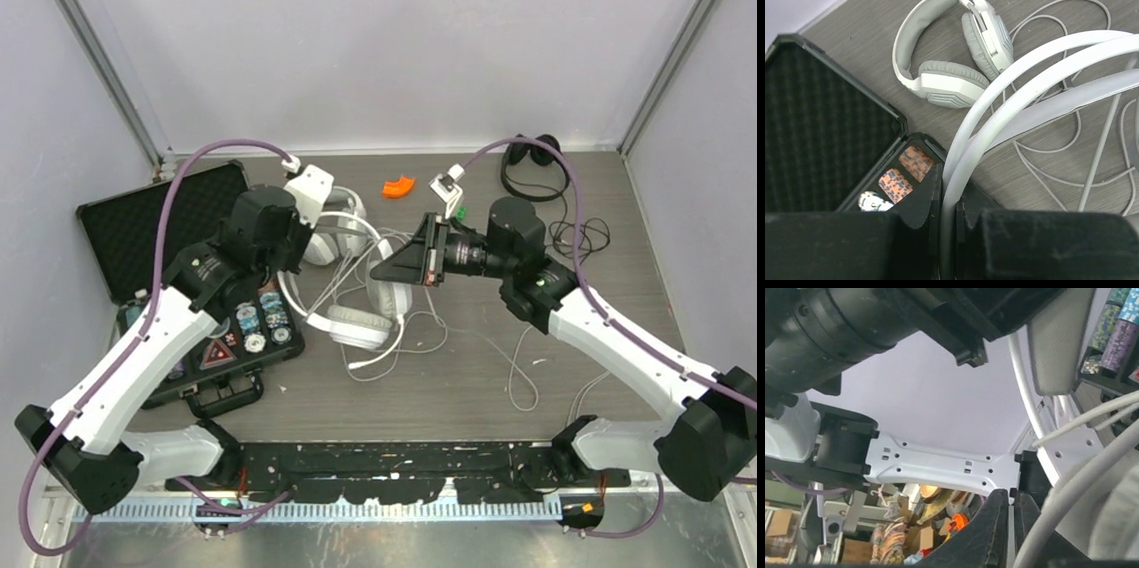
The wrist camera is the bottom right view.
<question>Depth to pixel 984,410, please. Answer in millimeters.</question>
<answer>roughly 829 mm</answer>
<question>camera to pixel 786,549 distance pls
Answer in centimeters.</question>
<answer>roughly 372.8 cm</answer>
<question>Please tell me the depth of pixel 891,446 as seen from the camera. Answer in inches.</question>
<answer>roughly 20.2 in</answer>
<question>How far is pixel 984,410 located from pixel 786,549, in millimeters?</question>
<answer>roughly 3483 mm</answer>
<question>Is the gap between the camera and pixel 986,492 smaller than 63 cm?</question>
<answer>yes</answer>
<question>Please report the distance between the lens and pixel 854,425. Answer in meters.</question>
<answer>roughly 0.517 m</answer>
